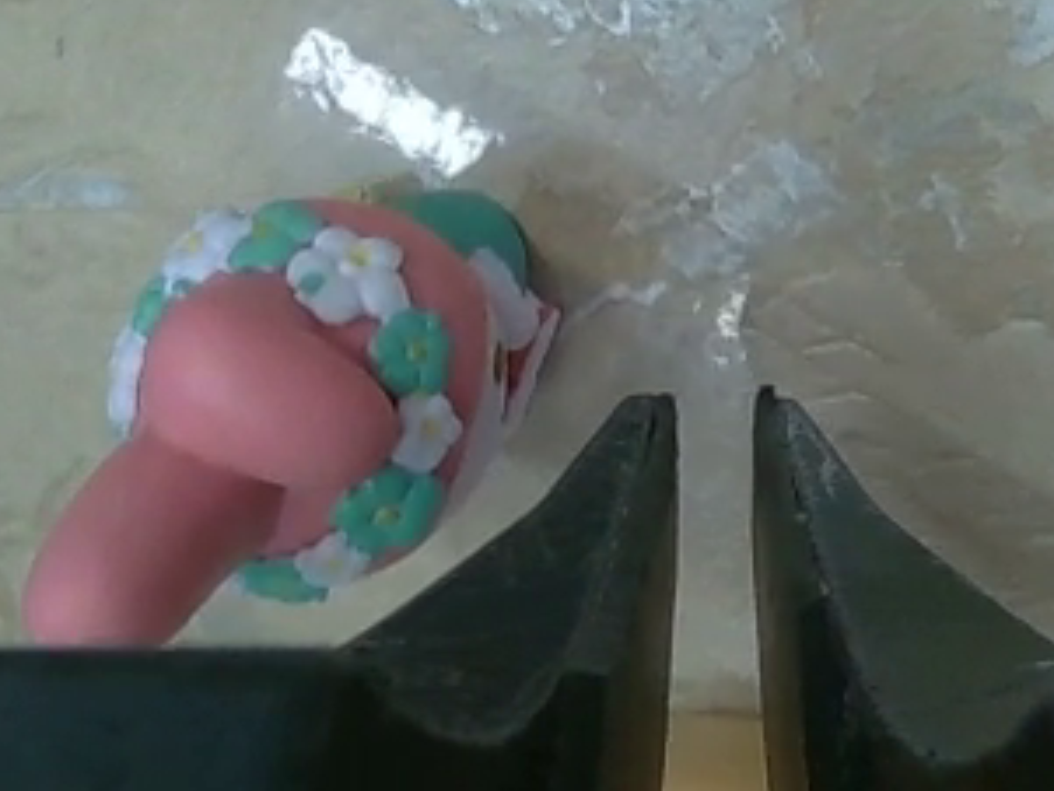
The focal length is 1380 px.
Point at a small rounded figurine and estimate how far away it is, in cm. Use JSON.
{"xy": [323, 369], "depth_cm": 13.1}
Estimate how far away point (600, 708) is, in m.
0.076
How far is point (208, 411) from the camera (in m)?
0.128
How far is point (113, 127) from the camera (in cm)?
19.6
